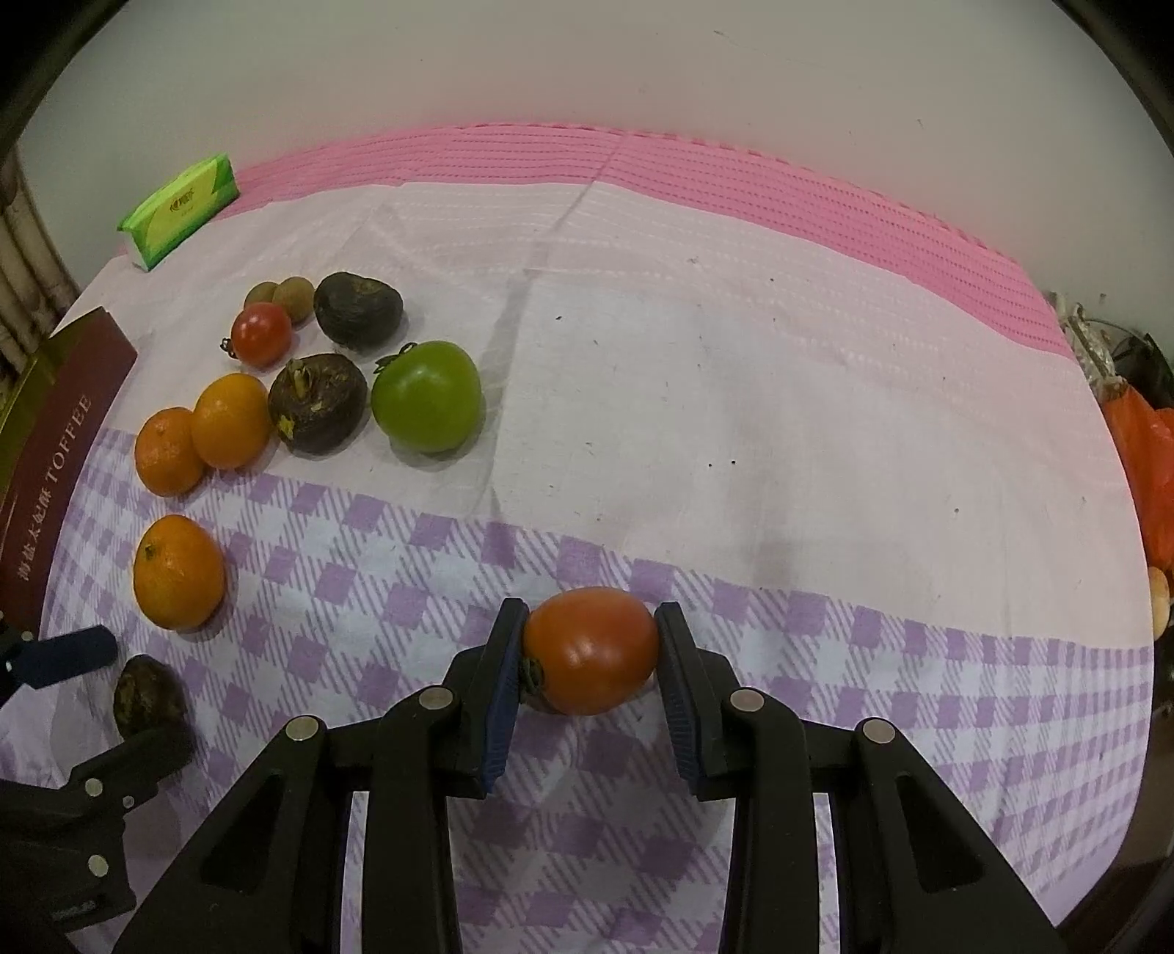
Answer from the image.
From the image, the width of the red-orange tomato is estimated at 0.032 m.
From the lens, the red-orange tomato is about 0.097 m away.
